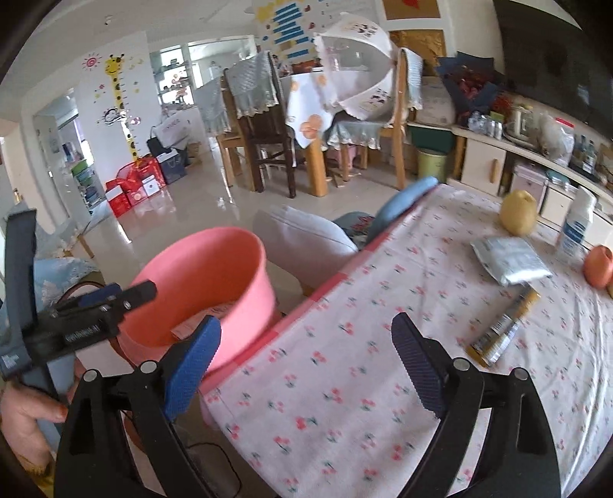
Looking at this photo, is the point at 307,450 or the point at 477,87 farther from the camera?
the point at 477,87

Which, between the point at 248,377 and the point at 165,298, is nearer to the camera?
the point at 248,377

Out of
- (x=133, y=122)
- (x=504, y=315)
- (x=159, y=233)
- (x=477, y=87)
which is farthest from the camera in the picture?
(x=133, y=122)

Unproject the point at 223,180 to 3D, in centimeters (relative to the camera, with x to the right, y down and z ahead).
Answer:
(-83.0, -71.4, 212.1)

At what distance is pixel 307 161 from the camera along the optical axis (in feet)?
4.462

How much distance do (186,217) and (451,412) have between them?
6.266 feet

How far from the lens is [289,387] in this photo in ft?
0.632

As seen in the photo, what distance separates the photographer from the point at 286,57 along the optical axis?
5.820 feet

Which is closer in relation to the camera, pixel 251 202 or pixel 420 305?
pixel 420 305

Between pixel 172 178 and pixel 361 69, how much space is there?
2.512 metres

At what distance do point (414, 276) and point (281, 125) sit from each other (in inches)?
48.85

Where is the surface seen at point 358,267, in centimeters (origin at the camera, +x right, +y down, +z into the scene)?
(6.6, 1.8, 30.6)

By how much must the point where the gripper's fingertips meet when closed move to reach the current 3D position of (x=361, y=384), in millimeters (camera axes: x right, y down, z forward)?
(46, 81, 57)

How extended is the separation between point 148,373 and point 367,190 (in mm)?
1523

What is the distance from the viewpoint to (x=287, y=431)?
15.9 centimetres

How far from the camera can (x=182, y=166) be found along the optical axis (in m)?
2.565

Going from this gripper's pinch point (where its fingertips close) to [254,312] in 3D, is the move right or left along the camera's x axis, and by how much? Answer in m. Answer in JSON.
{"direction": "left", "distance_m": 0.056}

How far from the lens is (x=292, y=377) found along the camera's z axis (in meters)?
0.200

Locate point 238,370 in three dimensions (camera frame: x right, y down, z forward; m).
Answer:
(-0.070, 0.117, 0.210)

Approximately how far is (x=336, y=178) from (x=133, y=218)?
2.032 m

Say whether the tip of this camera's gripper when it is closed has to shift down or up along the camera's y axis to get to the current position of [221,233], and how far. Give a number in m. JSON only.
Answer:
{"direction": "up", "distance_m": 0.066}

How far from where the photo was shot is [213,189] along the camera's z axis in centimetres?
198.1

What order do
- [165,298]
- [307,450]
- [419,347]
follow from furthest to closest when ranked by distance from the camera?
[165,298] > [307,450] > [419,347]

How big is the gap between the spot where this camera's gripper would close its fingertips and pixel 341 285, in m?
0.157

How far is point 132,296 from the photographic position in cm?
14.4

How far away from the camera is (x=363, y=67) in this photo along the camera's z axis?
1077mm

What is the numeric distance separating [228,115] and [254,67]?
43.5cm
